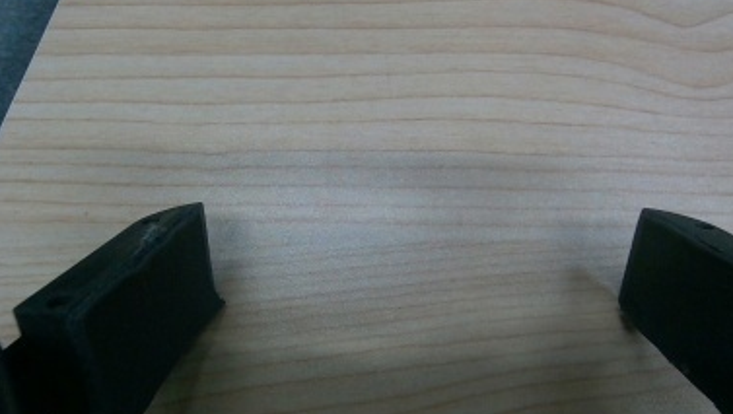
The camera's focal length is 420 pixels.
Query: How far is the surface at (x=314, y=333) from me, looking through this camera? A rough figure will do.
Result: I'd say 0.09 metres.
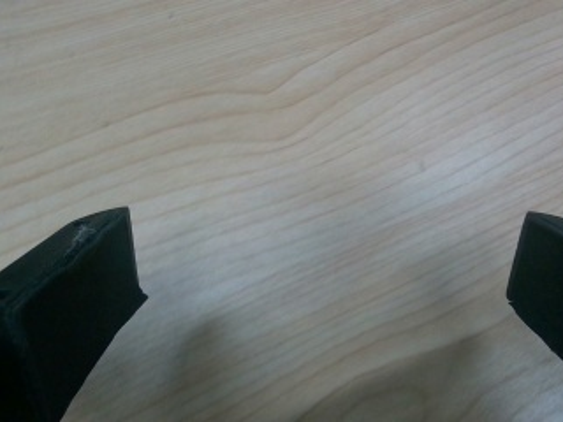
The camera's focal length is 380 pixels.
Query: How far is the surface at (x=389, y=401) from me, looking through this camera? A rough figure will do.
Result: I'd say 0.10 metres.
